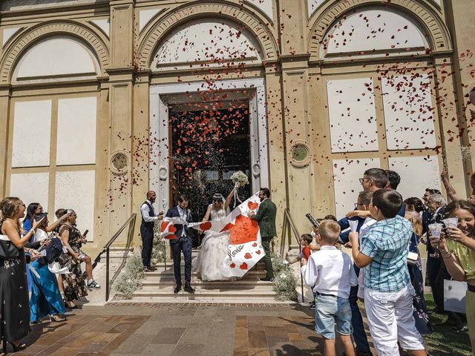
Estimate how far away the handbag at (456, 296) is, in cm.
310.9
